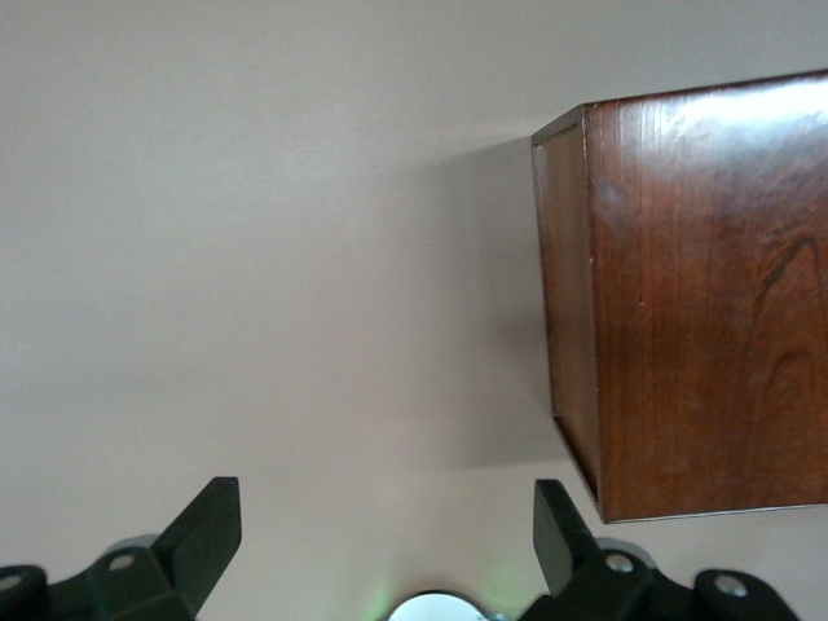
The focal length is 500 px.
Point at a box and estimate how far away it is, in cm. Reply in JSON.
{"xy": [700, 298], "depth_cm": 38.1}
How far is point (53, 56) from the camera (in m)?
0.565
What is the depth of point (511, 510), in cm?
67.0
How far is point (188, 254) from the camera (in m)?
0.611
